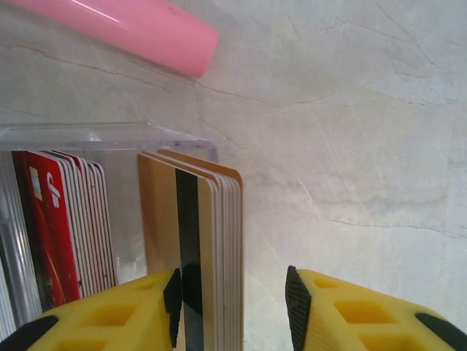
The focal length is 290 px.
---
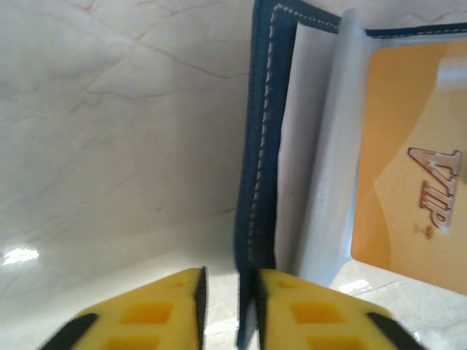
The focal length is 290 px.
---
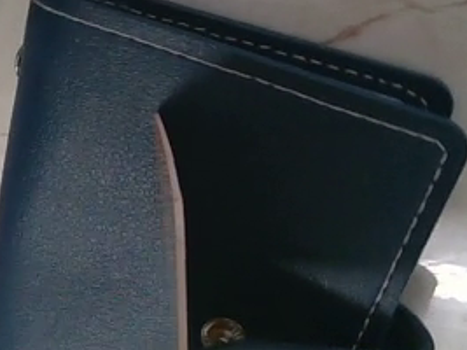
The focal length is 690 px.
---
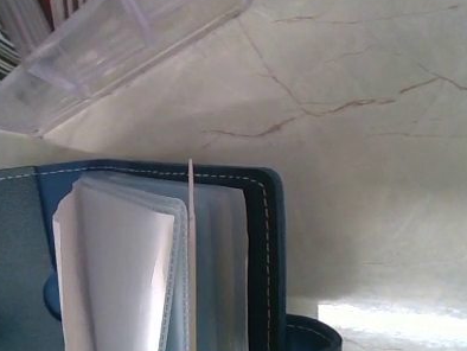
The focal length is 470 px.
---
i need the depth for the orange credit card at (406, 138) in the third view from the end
0.098 meters.

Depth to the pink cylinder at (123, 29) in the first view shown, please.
0.108 meters.

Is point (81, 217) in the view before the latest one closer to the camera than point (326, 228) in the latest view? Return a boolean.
True

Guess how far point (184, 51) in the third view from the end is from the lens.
0.092 meters.

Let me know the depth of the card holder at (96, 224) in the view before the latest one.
0.124 meters.

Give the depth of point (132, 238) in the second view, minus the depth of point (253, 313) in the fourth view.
-0.040 meters.

